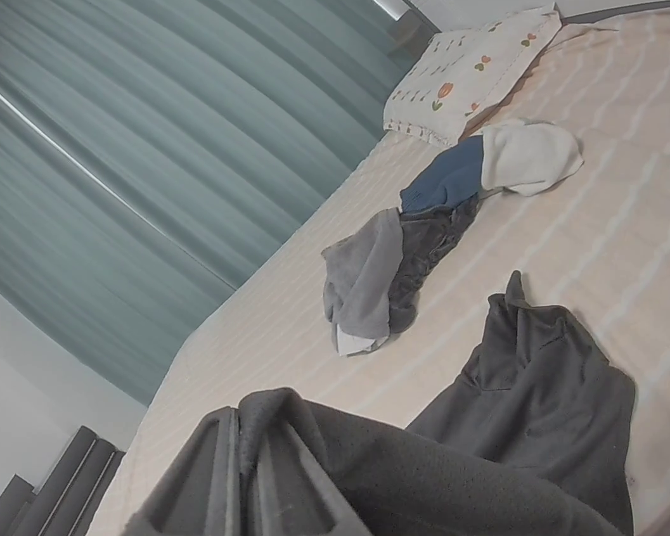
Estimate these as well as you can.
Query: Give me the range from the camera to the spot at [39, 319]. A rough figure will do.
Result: about 79 in
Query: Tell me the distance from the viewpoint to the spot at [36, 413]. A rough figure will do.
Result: about 72 in
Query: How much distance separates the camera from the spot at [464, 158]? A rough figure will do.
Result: about 20 in
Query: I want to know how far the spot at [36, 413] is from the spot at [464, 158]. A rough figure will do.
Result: about 126 in
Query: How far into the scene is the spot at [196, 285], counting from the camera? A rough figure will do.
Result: about 76 in
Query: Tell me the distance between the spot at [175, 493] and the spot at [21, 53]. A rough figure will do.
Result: about 96 in
